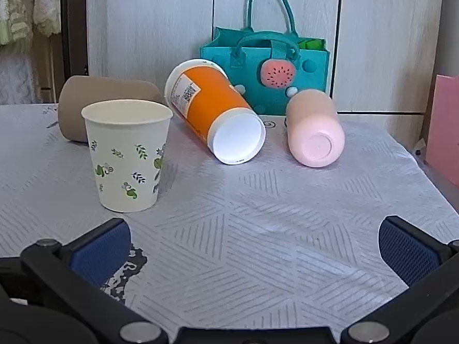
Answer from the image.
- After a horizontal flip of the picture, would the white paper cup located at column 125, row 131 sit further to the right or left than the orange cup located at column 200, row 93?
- right
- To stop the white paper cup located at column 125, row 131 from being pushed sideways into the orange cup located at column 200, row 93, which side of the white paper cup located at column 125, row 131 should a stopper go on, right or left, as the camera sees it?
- right
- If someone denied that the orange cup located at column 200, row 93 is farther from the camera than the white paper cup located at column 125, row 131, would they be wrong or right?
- wrong
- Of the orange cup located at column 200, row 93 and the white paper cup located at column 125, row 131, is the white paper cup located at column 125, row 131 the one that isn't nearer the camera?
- no
